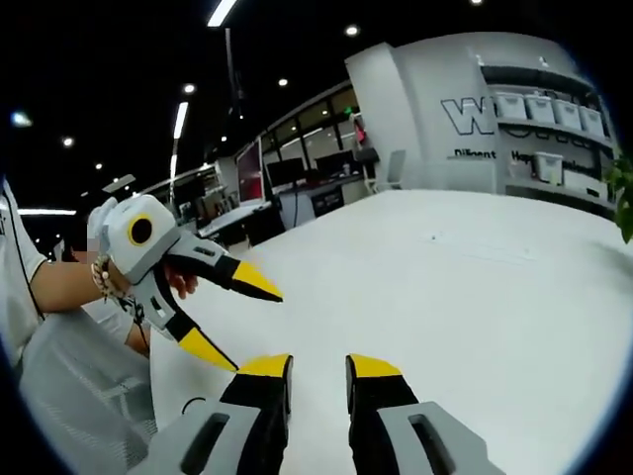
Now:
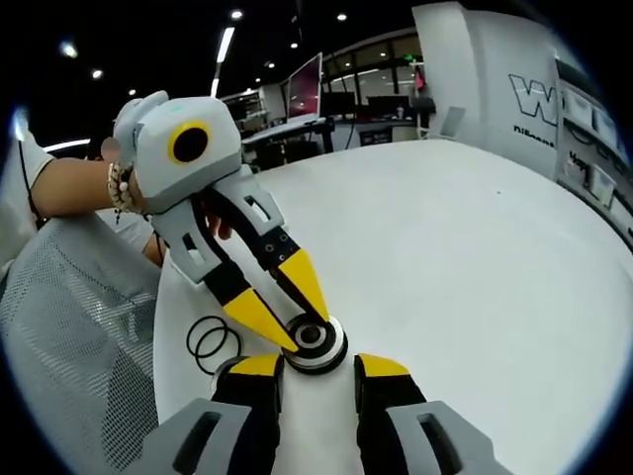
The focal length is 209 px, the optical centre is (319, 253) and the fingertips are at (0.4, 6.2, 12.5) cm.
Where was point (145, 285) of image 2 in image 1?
[133, 370]
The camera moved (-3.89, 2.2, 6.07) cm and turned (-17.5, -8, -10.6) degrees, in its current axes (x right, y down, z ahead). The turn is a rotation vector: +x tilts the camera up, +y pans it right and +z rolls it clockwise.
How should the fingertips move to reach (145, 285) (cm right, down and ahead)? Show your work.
Same point in image 1: (133, 370)
Lens distortion: too large to triangulate
Depth ≈ 21.0 cm
Right of the camera ≈ -23.6 cm
Down from the camera ≈ 4.4 cm
Offset = (right, down, depth) - fingertips = (-23.6, 4.4, 21.0) - (0.4, 6.2, 12.5) = (-24.0, -1.8, 8.5) cm
Would the fingertips close on that exact spot? no
